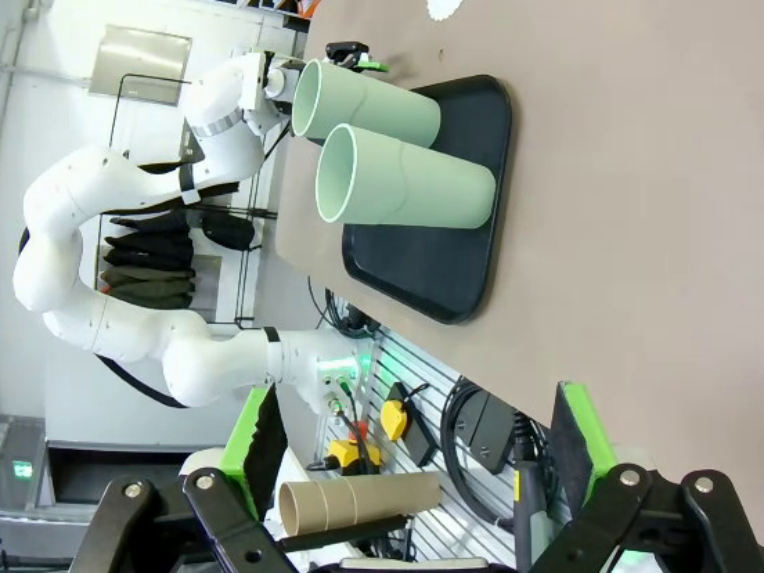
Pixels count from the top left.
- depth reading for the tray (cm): 56.8
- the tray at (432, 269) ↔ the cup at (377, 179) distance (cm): 18.9
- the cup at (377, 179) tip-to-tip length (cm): 17.0
